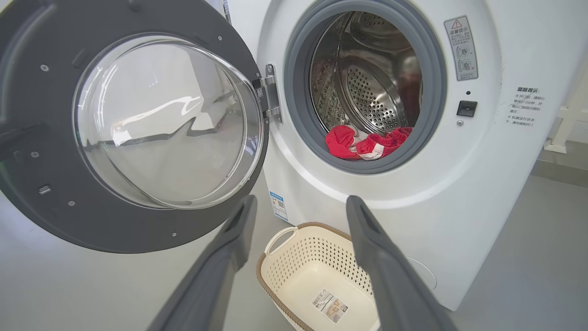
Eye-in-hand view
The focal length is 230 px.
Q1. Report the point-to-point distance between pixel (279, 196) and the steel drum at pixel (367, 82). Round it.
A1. approximately 0.45 metres

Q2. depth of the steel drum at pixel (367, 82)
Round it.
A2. approximately 0.70 metres

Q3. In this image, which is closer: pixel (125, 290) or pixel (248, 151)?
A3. pixel (248, 151)

